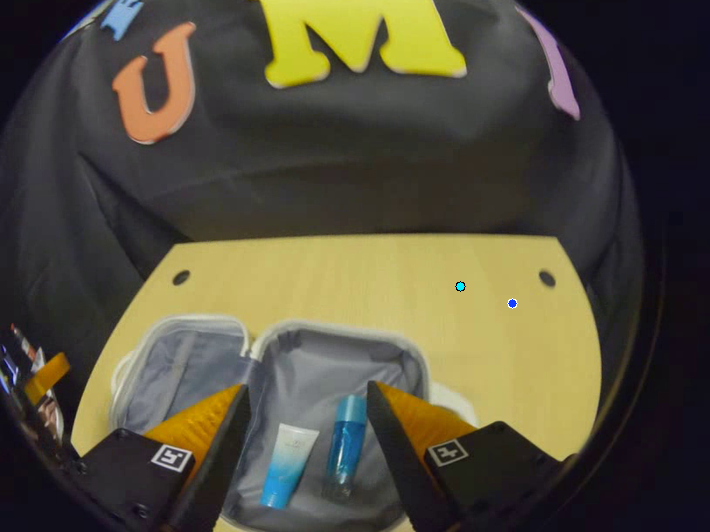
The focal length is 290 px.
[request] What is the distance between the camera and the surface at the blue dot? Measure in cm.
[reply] Roughly 42.8 cm.
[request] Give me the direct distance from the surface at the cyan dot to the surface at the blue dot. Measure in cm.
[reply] Around 10.1 cm, point to point.
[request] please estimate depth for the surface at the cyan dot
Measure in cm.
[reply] Somewhere near 46.9 cm.
